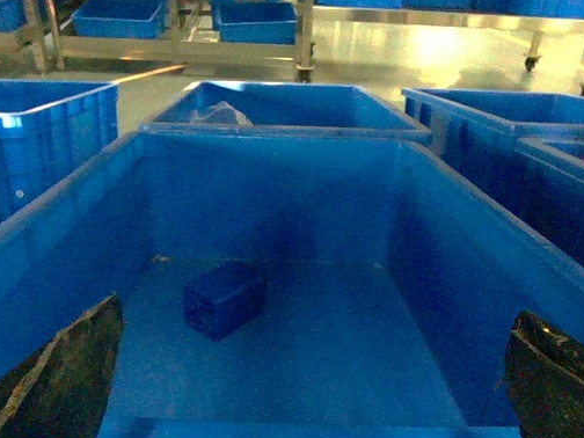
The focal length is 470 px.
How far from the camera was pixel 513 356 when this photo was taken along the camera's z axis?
0.10 m

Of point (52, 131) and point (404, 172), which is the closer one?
point (404, 172)

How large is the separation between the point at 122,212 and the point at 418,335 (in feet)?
1.03

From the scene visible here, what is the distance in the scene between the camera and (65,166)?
28.21 inches

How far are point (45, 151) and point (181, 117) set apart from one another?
201 mm

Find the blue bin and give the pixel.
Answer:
(276, 182)

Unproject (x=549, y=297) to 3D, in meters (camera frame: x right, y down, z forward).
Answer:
(0.142, 0.043, 0.261)

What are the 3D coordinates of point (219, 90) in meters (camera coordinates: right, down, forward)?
(-0.152, -0.269, 0.974)

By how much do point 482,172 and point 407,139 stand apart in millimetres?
175

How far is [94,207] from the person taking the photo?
1.246 ft

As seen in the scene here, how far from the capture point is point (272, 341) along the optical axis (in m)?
0.44

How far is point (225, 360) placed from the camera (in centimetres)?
41.5

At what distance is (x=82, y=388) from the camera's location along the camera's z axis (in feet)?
0.28

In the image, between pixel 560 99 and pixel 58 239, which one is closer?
pixel 58 239

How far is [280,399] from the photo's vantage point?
38.0 cm

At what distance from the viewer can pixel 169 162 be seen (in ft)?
1.74

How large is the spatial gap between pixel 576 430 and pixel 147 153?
0.50 m

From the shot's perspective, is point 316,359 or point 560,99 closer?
point 316,359
